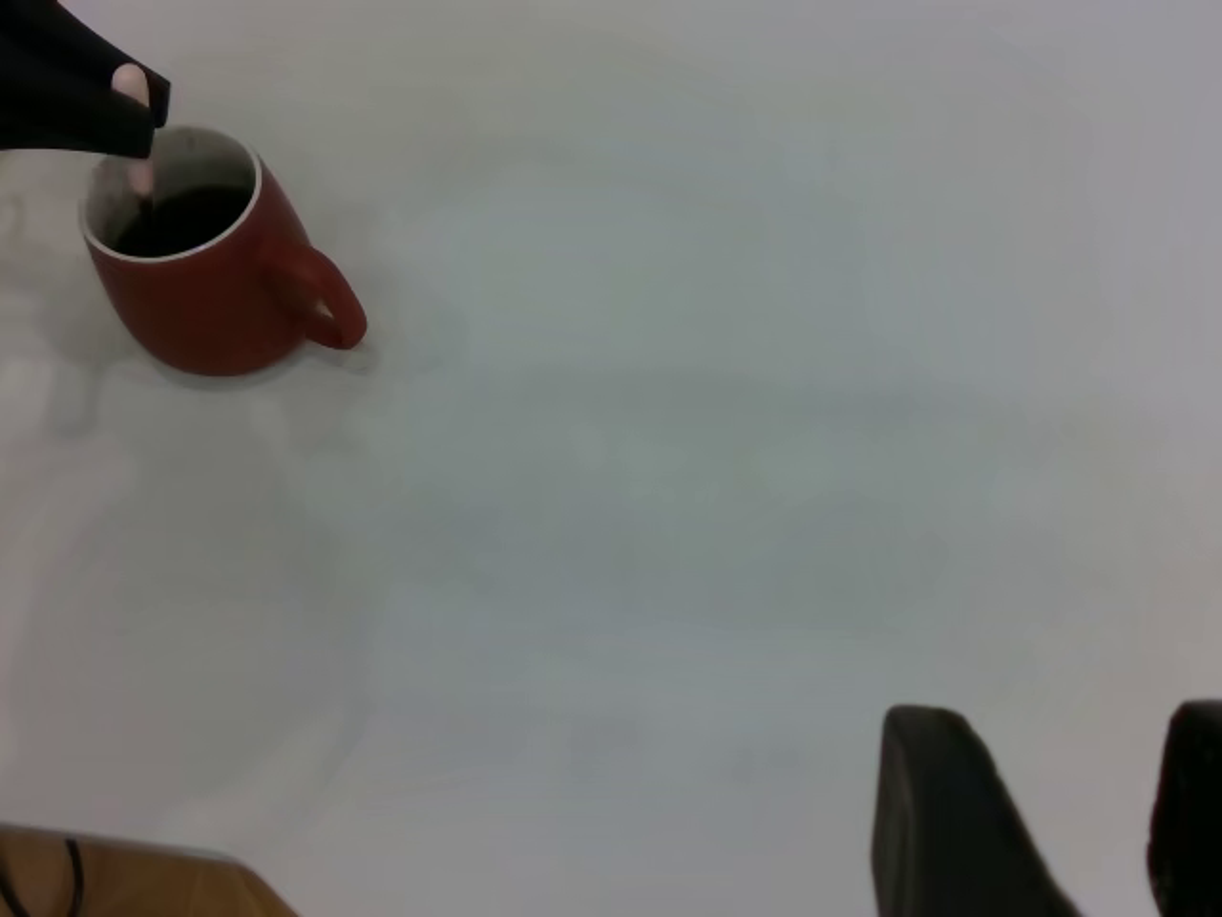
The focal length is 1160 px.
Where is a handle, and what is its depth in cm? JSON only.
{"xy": [302, 266], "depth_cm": 53.3}
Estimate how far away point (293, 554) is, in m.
0.533
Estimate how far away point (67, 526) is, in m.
0.544
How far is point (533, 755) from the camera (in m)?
0.483
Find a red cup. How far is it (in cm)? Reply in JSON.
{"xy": [222, 306], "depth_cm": 54.0}
